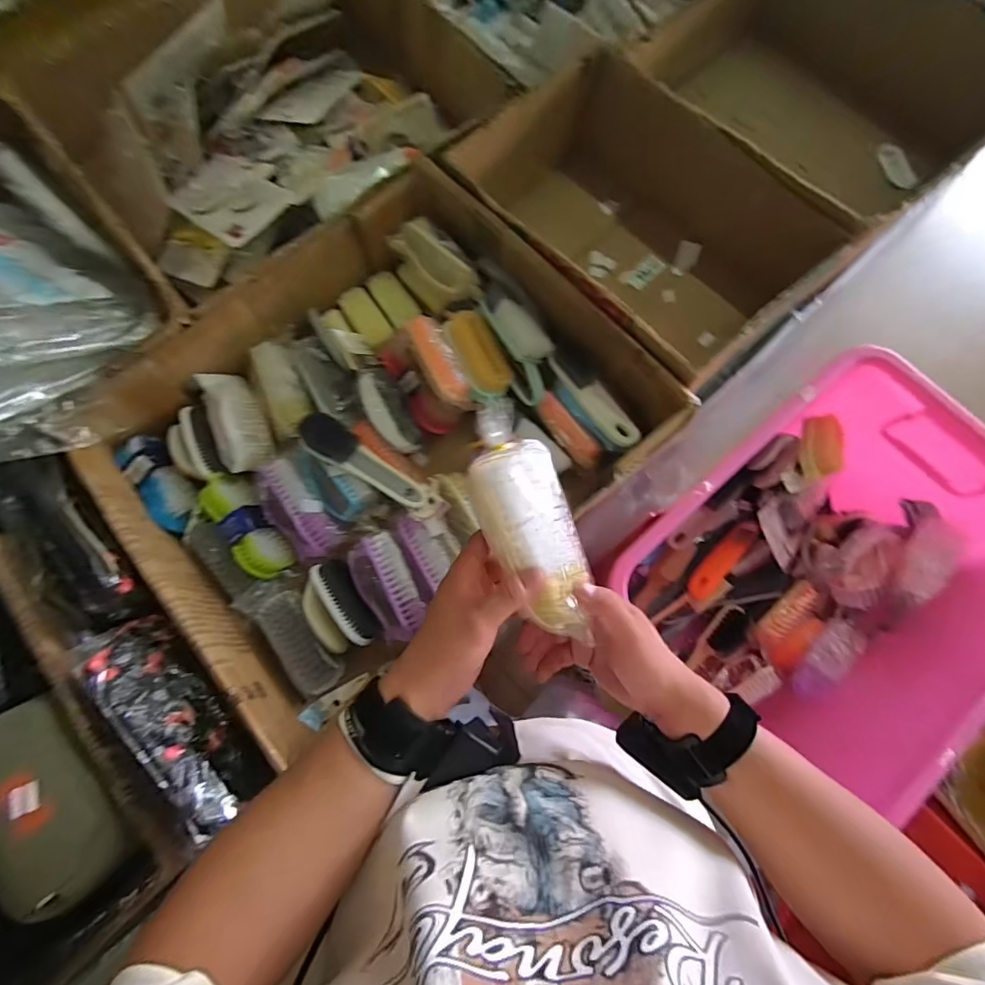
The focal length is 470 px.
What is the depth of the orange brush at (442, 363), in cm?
59.2
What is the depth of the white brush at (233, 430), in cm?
63.2
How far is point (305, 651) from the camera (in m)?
0.551
